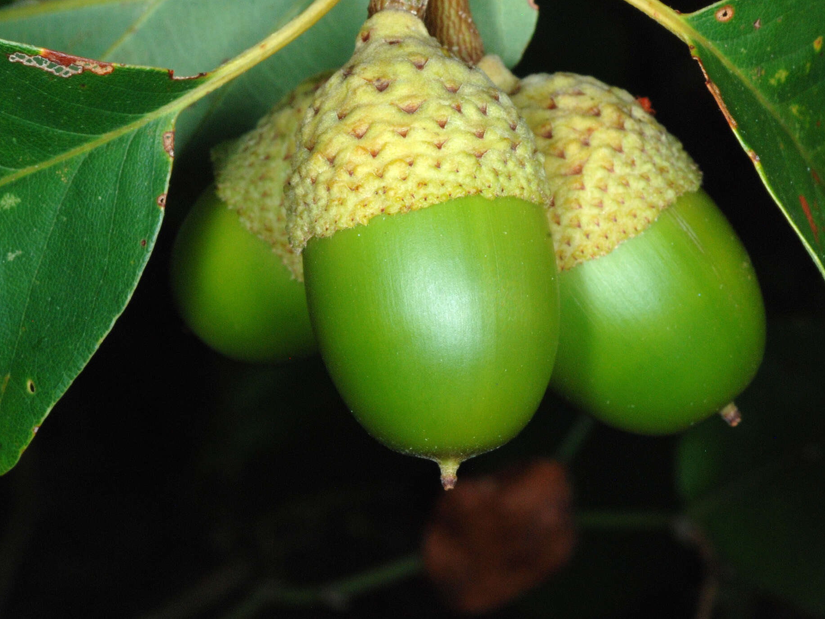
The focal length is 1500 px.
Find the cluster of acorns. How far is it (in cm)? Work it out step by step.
Pixel: (471, 249)
Opposite edges: (203, 195), (763, 312)
Size in pixels = sqrt((763 - 203)**2 + (312 - 195)**2) = 572 px
Physical size ~ 3.7 cm
Depth = focal length * physical size / size in pixels = 1500 * 3.7 / 572 = 9.7 cm
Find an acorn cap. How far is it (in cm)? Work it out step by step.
Pixel: (405, 134)
Opposite edges: (293, 164), (512, 108)
Size in pixels = sqrt((512 - 293)**2 + (164 - 108)**2) = 226 px
Physical size ~ 1.4 cm
Depth = focal length * physical size / size in pixels = 1500 * 1.4 / 226 = 9.3 cm
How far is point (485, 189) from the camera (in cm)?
9.2
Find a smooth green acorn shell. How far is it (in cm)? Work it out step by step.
Pixel: (439, 322)
Opposite edges: (425, 456), (452, 200)
Size in pixels = sqrt((452 - 425)**2 + (456 - 200)**2) = 257 px
Physical size ~ 1.6 cm
Depth = focal length * physical size / size in pixels = 1500 * 1.6 / 257 = 9.3 cm
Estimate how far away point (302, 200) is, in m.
0.094
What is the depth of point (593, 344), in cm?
9.8
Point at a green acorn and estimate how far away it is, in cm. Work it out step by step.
Pixel: (425, 248)
Opposite edges: (385, 10), (454, 478)
Size in pixels = sqrt((454 - 385)**2 + (478 - 10)**2) = 473 px
Physical size ~ 2.9 cm
Depth = focal length * physical size / size in pixels = 1500 * 2.9 / 473 = 9.2 cm
